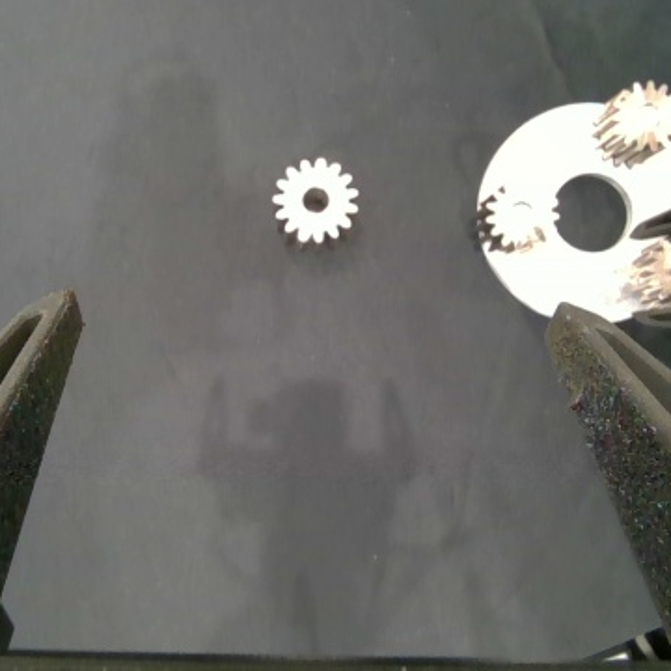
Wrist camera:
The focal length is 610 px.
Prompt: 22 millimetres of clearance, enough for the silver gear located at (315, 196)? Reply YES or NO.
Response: NO

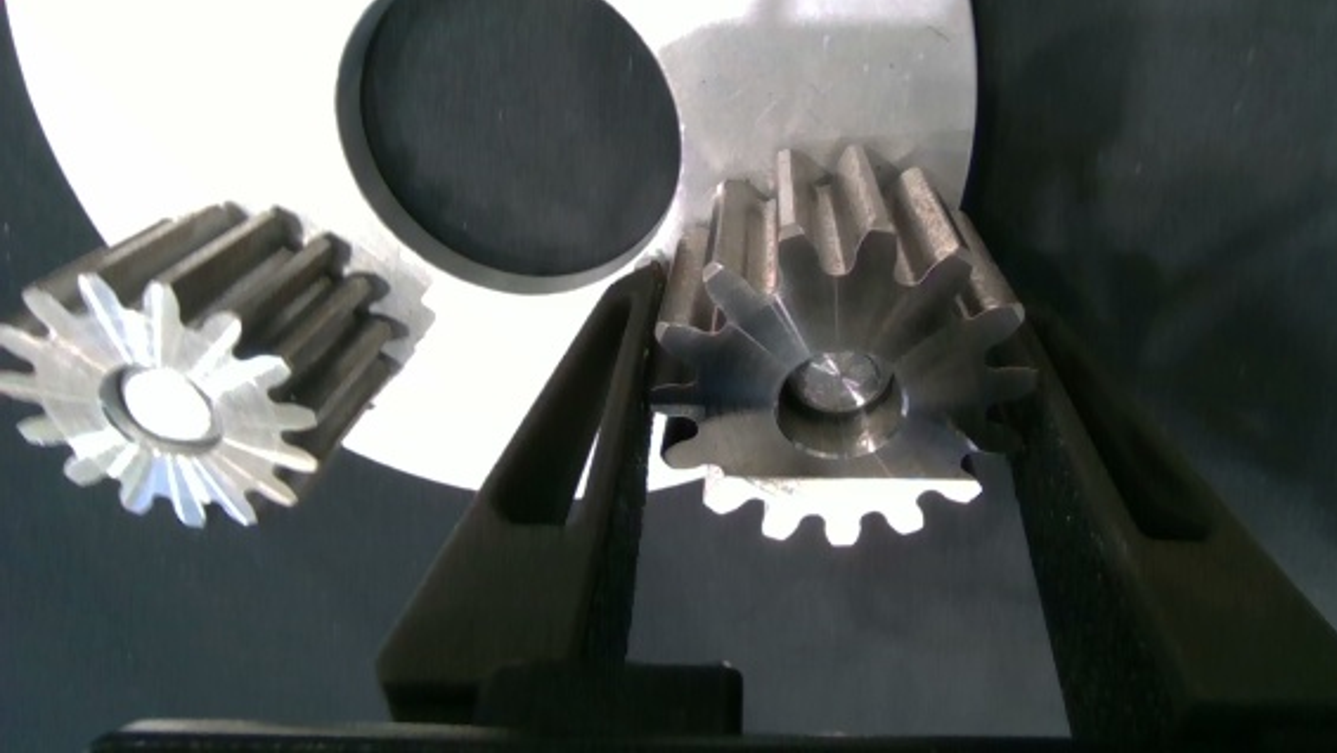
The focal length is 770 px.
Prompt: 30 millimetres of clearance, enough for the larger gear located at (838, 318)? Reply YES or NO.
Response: NO

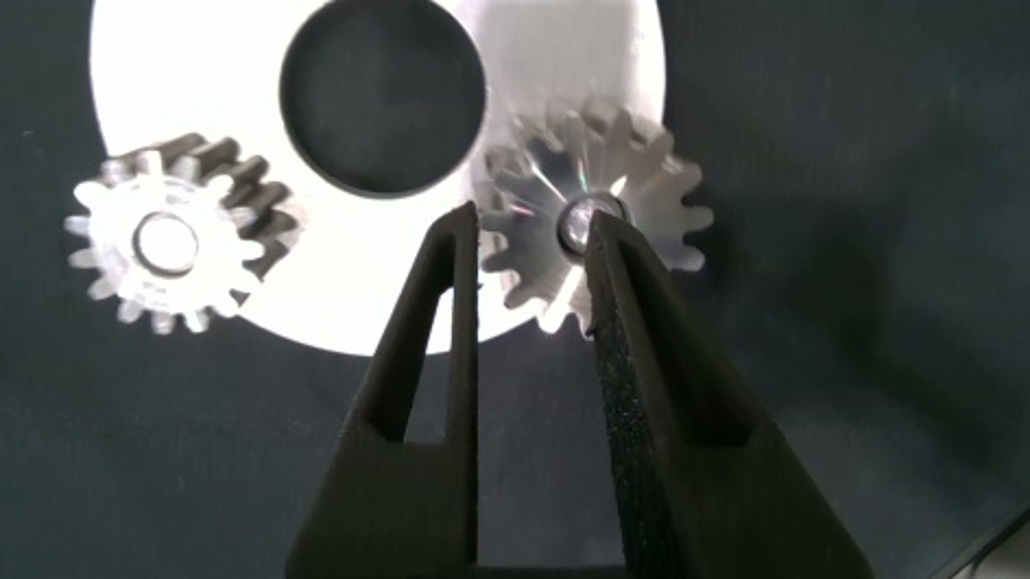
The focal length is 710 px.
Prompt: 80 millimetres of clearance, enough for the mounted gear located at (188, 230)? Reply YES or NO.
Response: YES

